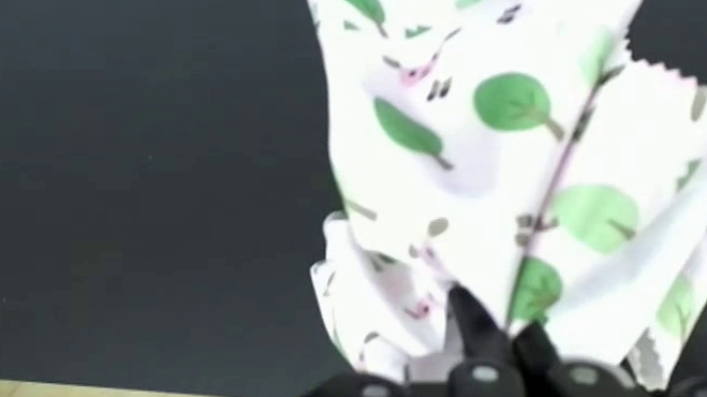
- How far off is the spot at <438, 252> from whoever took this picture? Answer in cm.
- The camera is 16.1 centimeters from the spot at <438, 252>.
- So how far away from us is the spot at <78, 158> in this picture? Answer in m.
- I'd say 0.520 meters.
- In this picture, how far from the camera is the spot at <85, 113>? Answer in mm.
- About 505 millimeters from the camera.
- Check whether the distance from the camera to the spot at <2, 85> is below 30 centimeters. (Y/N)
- N.
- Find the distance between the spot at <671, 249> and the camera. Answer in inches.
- Somewhere near 6.1 inches.
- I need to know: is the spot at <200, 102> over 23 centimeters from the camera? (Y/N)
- Y.
